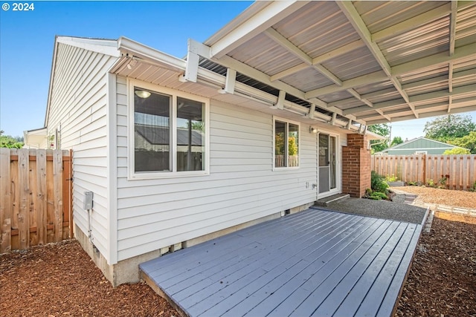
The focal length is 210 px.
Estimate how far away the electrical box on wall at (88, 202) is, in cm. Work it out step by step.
Opposite edges: (88, 191), (88, 210)
Physical size ~ 28.9 cm
Size in pixels = 210 - 191 = 19 px
Depth = focal length * physical size / size in pixels = 210 * 28.9 / 19 = 319.4 cm
